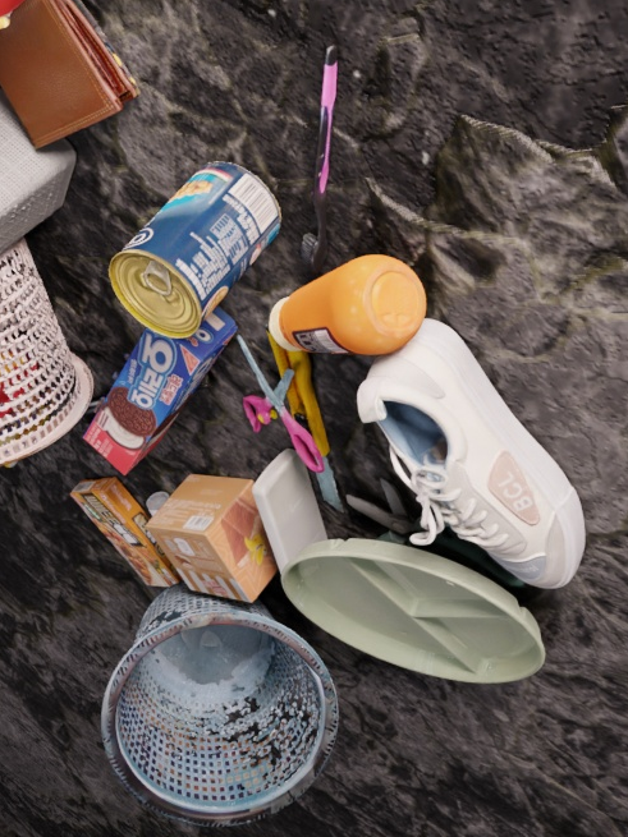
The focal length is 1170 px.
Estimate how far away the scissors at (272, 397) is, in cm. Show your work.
Edge pixels: (236, 335), (324, 472)
Physical size parallel to the image plane ≈ 13.3 cm
Size in the image = √((324 - 236)² + (472 - 335)²) = 163 px
Depth = focal length · physical size / size in the image = 1170 · 13.3 / 163 = 95.5 cm
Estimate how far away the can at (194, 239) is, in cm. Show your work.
Edge pixels: (262, 181), (132, 317)
Physical size parallel to the image plane ≈ 13.1 cm
Size in the image = √((262 - 132)² + (317 - 181)²) = 188 px
Depth = focal length · physical size / size in the image = 1170 · 13.1 / 188 = 81.5 cm
